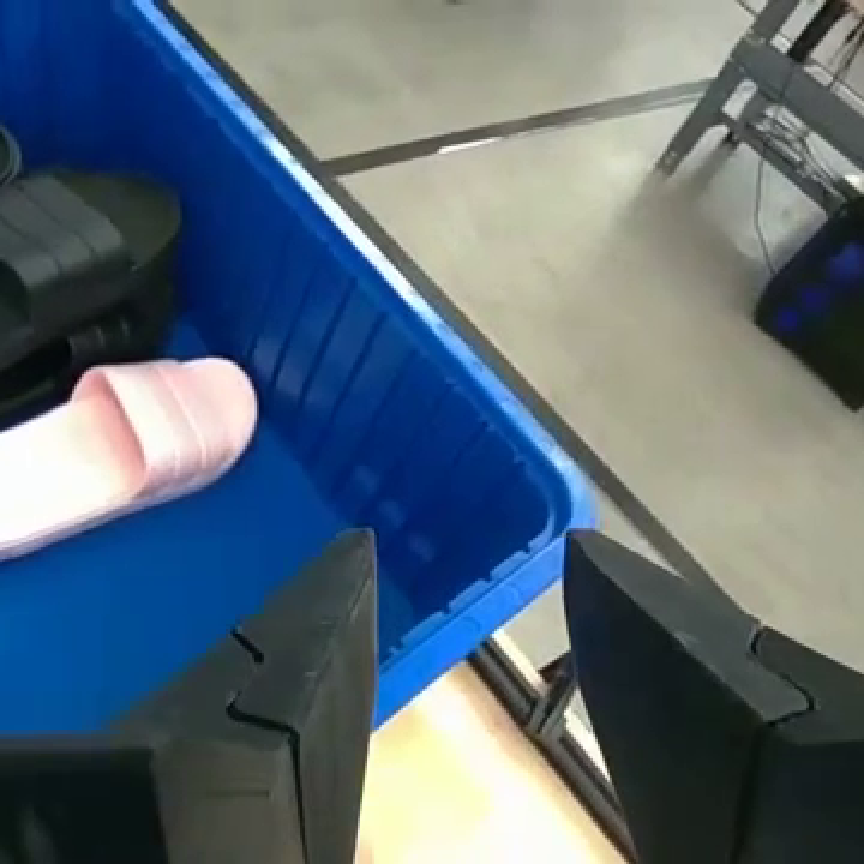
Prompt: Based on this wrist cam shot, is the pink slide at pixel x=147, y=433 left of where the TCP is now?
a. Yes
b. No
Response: a

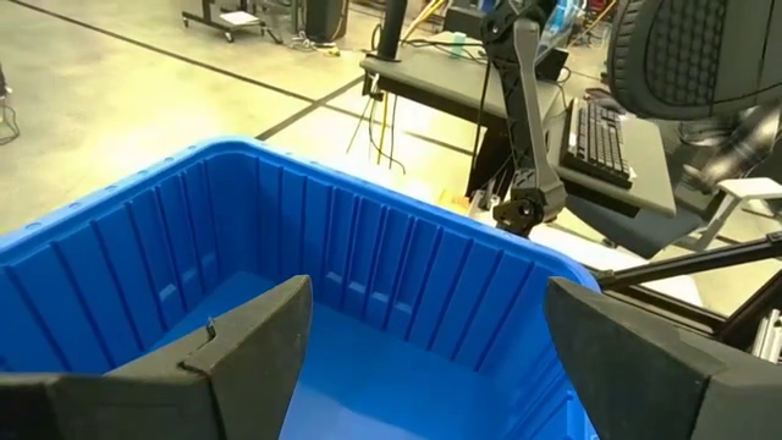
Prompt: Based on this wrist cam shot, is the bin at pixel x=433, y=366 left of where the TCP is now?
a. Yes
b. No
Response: b

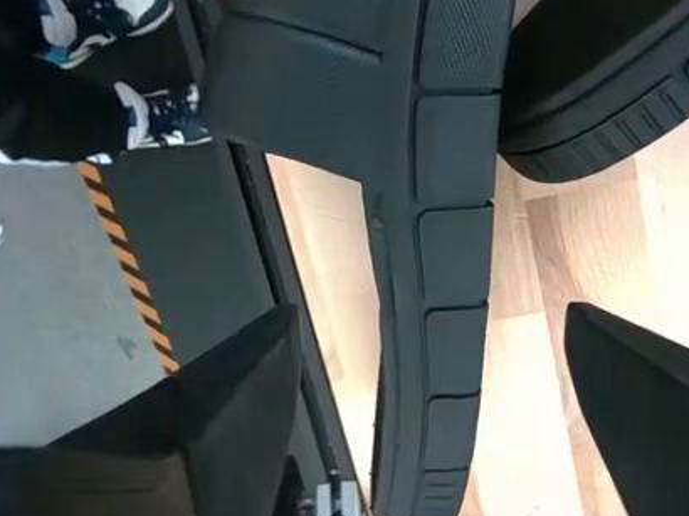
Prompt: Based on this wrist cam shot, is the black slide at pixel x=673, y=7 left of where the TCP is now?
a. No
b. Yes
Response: a

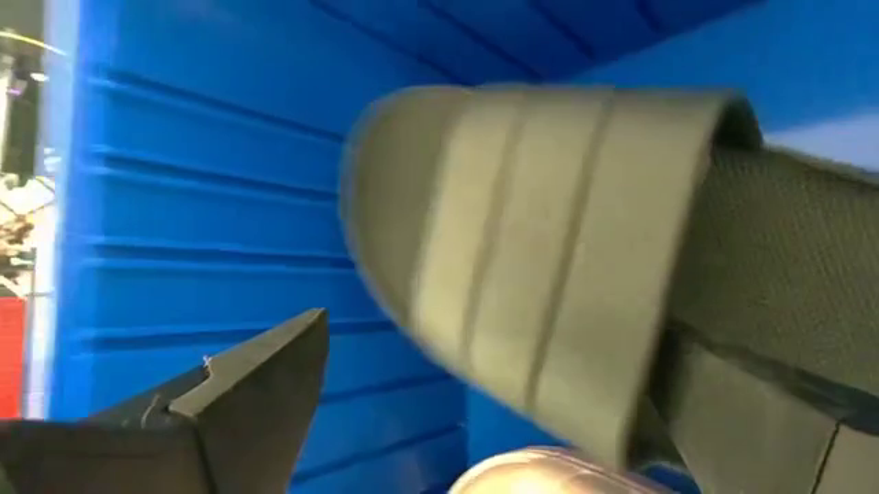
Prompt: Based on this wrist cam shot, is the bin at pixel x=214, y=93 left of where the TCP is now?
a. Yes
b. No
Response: a

